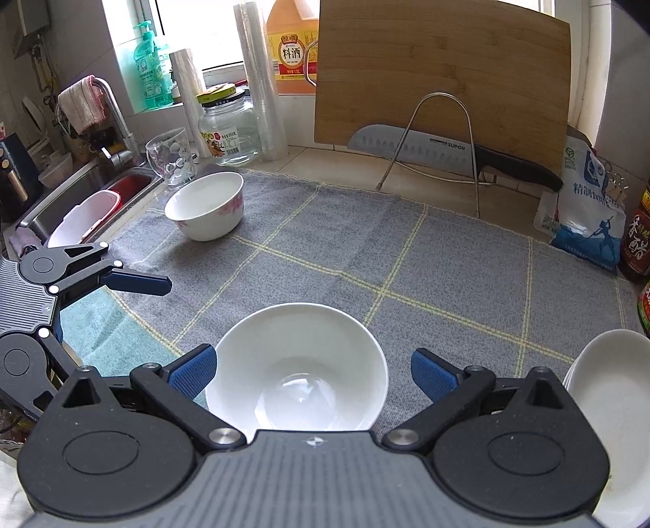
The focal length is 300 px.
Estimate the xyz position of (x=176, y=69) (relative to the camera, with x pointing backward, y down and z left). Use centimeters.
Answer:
(-44.0, -40.7, 27.0)

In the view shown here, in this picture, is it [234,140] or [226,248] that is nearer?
[226,248]

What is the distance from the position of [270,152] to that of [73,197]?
2.710 ft

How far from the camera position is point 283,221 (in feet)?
1.269

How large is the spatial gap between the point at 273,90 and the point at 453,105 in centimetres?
29.1

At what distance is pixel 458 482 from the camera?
38 millimetres

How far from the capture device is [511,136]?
29.4 cm

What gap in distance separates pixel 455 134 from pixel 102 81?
766mm

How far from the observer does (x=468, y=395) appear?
0.071 metres

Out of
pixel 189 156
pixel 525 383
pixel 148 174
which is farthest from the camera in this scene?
pixel 148 174

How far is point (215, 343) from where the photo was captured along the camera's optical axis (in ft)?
0.902

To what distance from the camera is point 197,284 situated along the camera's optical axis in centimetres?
33.1

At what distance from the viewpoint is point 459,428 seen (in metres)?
0.054

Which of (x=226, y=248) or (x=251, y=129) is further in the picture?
(x=251, y=129)

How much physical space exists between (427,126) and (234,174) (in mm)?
265

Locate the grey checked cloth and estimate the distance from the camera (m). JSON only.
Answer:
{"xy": [406, 264], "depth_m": 0.313}

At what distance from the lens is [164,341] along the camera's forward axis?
0.282 metres

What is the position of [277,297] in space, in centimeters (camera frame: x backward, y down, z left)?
(-30.4, 2.0, 3.7)
